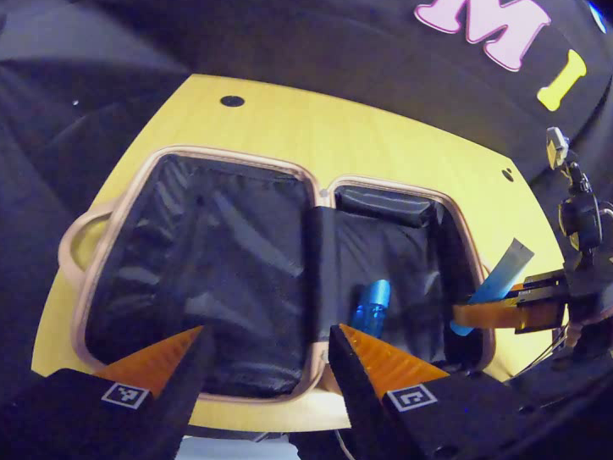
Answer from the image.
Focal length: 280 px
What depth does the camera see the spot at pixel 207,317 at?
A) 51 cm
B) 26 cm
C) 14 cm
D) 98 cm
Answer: B) 26 cm
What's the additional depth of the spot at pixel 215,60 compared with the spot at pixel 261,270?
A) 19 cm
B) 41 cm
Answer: A) 19 cm
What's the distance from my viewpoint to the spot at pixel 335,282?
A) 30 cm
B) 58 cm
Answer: A) 30 cm
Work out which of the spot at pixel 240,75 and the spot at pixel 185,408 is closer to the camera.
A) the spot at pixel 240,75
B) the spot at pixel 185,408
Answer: B) the spot at pixel 185,408
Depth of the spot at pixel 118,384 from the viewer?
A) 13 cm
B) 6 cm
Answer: B) 6 cm
